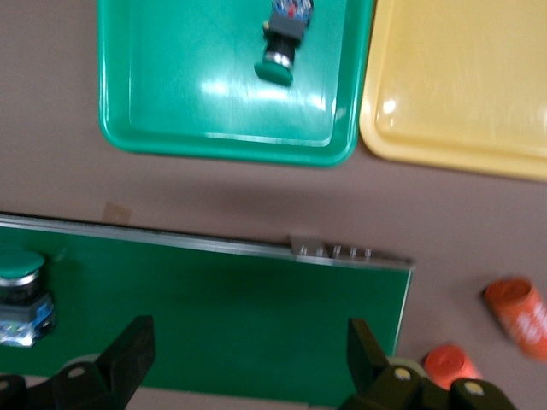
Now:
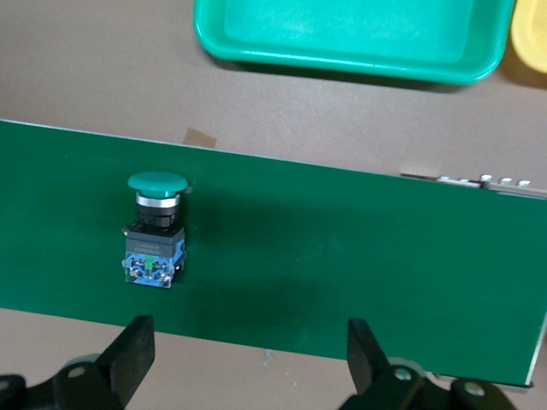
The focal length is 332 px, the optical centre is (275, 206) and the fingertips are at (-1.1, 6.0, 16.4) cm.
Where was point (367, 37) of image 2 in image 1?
[250, 126]
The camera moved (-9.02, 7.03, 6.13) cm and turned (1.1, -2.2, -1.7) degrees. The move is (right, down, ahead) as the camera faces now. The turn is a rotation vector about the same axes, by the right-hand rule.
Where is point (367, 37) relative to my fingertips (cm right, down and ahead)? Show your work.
In image 1: (250, 126)
Lens distortion: small
With the camera's turn undone = (250, 126) rotated by (-1.1, 2.2, 1.7) degrees = (265, 132)
Disparity in x = 265 − 367 = -102 px
Pixels from centre = 265 − 275 = -10 px
Depth = (focal length × move right − pixels from centre × move ahead) / disparity = (332 × (-9.02) − (-10) × 6.13) / (-102) = (-2994.64 − (-61.3)) / (-102) = -2933.34 / (-102) = 28.8 cm
Right of the camera ≈ 8.0 cm
Down from the camera ≈ -14.9 cm
From the fingertips = (right, down, depth) − fingertips = (8.0, -14.9, 28.8) − (-1.1, 6.0, 16.4) = (9.1, -20.9, 12.4) cm
If I closed now, would that point be between the fingertips? no
